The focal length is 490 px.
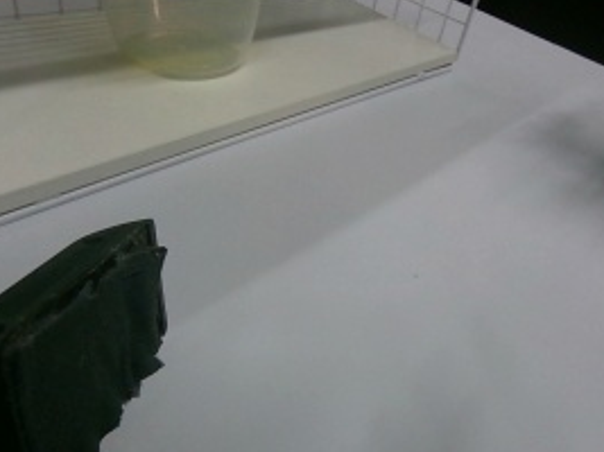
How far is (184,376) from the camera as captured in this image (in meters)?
0.17

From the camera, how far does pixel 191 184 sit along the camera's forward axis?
248 millimetres

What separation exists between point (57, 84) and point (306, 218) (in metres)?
0.15

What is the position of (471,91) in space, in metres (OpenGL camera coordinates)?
(0.140, 0.111, -0.390)

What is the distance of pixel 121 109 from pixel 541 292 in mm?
230

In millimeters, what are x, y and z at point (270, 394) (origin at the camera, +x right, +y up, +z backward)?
(-10, -57, -169)

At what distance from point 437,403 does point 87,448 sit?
0.13 metres

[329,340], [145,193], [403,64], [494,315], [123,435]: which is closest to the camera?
[123,435]

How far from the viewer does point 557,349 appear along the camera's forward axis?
20.0 centimetres

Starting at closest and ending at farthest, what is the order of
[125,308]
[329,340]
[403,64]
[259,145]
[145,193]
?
[125,308], [329,340], [145,193], [259,145], [403,64]

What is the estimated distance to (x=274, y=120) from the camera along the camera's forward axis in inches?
11.55

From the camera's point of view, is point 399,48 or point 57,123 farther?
point 399,48

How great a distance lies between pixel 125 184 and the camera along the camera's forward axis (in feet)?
0.79

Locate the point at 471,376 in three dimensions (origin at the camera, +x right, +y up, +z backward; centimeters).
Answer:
(6.6, -5.8, -18.4)

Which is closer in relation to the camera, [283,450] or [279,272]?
[283,450]

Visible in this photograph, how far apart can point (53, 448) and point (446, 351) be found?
0.15m

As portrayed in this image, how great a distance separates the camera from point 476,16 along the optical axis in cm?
55.8

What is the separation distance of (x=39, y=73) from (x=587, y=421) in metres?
0.31

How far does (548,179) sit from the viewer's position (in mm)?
304

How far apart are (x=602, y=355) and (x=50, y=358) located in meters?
0.21

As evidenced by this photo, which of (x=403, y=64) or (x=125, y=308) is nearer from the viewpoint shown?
(x=125, y=308)

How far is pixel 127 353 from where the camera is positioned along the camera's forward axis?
0.273 feet

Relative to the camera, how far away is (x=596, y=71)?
1.594ft
